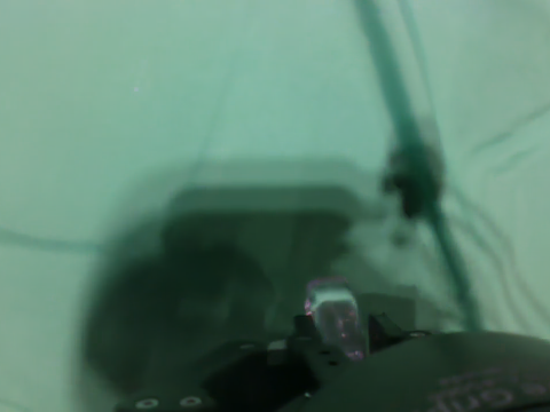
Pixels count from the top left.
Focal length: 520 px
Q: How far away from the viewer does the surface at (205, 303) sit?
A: 274 millimeters
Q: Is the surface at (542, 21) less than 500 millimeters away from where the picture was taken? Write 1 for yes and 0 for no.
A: 1
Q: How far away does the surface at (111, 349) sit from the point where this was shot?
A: 268 millimeters
